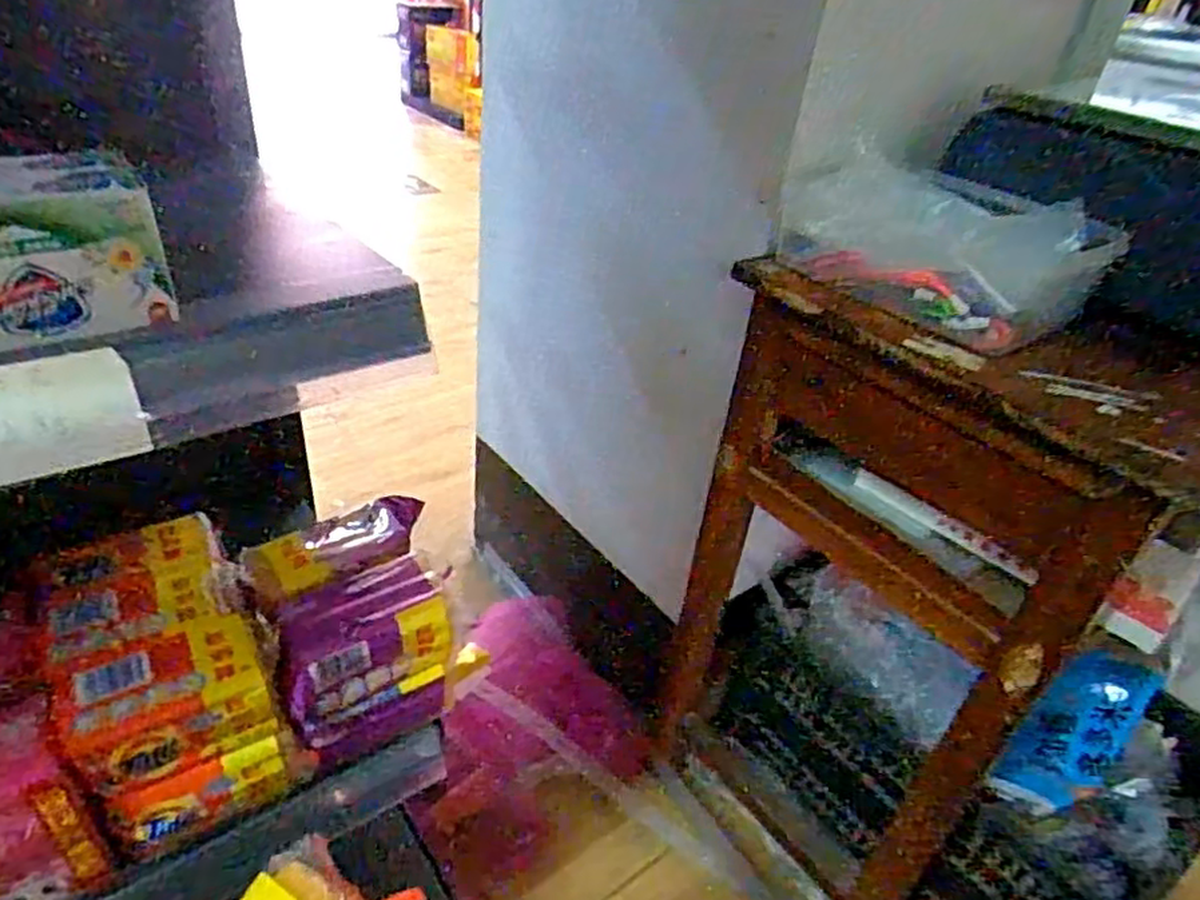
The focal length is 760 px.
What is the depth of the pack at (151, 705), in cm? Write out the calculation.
Edge pixels: (54, 736), (270, 669)
True span: about 14.5 cm
Span in pixels = sqrt((270 - 54)^2 + (736 - 669)^2) = 226 px
Depth = focal length * true span / span in pixels = 760 * 14.5 / 226 = 48.8 cm
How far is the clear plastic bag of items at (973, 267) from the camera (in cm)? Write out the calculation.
Edge pixels: (782, 197), (1110, 267)
True span: about 26.5 cm
Span in pixels = sqrt((1110 - 782)^2 + (267 - 197)^2) = 335 px
Depth = focal length * true span / span in pixels = 760 * 26.5 / 335 = 60.1 cm
